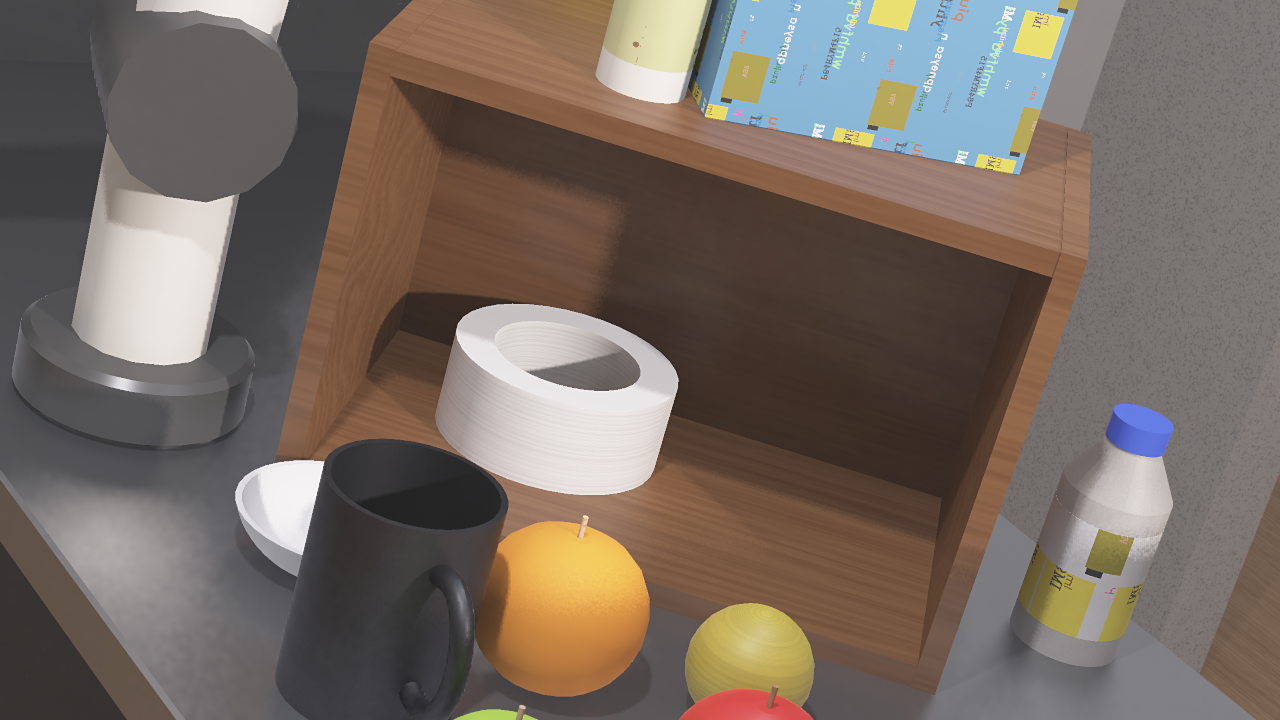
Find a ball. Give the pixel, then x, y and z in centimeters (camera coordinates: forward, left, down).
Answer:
(750, 654), at (113.0, -4.7, 12.6)

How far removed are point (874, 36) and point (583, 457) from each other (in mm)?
258

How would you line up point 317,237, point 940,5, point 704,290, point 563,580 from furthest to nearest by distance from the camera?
point 317,237 > point 704,290 > point 940,5 > point 563,580

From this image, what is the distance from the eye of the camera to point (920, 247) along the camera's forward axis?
1.360 meters

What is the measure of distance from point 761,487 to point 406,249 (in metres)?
0.221

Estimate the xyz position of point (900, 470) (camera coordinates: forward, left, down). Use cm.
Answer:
(140.8, -13.9, 5.9)

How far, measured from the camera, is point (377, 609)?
105.6 cm

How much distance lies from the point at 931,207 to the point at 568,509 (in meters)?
0.249

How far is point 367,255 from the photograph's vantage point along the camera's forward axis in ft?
4.123

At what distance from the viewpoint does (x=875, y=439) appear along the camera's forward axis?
1403mm

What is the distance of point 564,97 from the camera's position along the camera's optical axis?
1.168m

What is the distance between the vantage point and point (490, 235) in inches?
55.01

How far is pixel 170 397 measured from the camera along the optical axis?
49.03 inches

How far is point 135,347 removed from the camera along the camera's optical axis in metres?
1.255

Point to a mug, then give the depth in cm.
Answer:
(390, 583), 105.1 cm

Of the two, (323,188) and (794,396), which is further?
(323,188)

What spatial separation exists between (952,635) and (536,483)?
22.0cm

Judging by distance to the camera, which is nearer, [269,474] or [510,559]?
[510,559]

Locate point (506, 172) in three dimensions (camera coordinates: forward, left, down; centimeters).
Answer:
(138.3, 7.0, -9.8)
